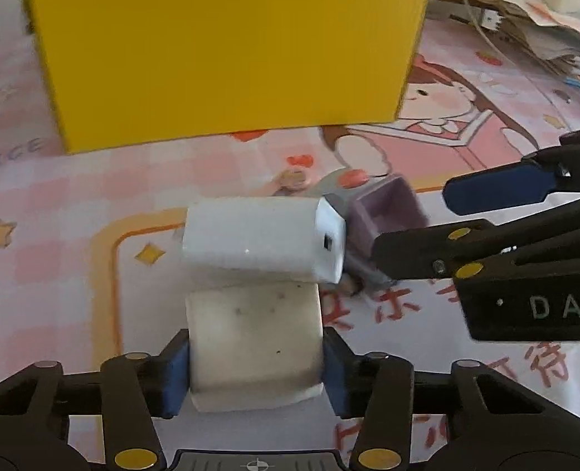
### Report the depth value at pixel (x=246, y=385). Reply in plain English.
The depth of pixel (x=246, y=385) is 13.0 cm.

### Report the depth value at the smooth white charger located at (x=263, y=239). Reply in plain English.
The depth of the smooth white charger located at (x=263, y=239) is 13.6 cm.

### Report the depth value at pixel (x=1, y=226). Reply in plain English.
The depth of pixel (x=1, y=226) is 19.8 cm.

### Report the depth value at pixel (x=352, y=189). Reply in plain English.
The depth of pixel (x=352, y=189) is 18.2 cm.

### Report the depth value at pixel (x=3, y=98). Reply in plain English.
The depth of pixel (x=3, y=98) is 28.9 cm.

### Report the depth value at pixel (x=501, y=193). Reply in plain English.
The depth of pixel (x=501, y=193) is 16.2 cm.

